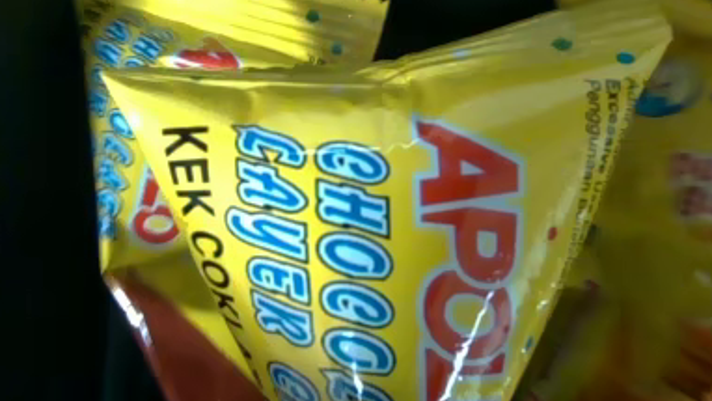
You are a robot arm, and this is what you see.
Prompt: So how far away from us is the spot at (684, 179) in this picture?
Response: Approximately 91 millimeters

Prompt: Estimate the distance from the camera to the spot at (377, 129).
Response: Approximately 58 millimeters

Prompt: Estimate the real-world distance between the spot at (179, 99) and the spot at (129, 394).
Response: Approximately 83 millimeters

Prompt: Between the spot at (179, 99) and the spot at (129, 394), how much farther out is the latter?
Response: Approximately 61 millimeters

Prompt: i need the depth for the spot at (62, 99)
Response: Approximately 103 millimeters

